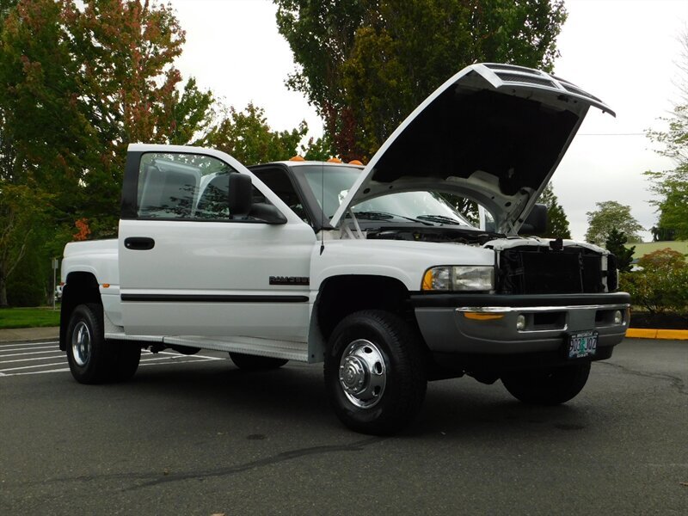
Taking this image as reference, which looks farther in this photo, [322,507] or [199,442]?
[199,442]

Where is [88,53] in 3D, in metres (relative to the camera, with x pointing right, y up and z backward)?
(-6.00, 4.79, -17.52)

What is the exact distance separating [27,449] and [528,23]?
84.9 ft

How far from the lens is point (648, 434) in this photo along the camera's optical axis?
514 cm

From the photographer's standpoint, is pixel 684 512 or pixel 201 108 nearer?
pixel 684 512

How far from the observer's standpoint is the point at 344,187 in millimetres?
6254

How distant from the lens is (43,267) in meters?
50.3

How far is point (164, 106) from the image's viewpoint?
59.5ft

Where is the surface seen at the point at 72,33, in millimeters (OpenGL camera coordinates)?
(-6381, 5288, -17578)

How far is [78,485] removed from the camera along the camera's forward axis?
13.1 ft

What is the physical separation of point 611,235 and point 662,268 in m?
6.90

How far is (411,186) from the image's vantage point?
239 inches

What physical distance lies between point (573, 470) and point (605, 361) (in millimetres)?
5578

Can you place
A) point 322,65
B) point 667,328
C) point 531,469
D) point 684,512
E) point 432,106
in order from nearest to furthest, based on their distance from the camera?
point 684,512, point 531,469, point 432,106, point 667,328, point 322,65

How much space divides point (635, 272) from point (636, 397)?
982 centimetres

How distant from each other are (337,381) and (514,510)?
1.95m

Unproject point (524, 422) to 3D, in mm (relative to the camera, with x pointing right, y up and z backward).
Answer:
(1351, -1235, -5605)

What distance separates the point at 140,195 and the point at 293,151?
1678 centimetres

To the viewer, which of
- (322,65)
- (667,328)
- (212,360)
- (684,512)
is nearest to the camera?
(684,512)

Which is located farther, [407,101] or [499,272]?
[407,101]

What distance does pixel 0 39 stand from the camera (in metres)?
18.7

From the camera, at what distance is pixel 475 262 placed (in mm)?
4730

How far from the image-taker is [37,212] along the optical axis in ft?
60.7
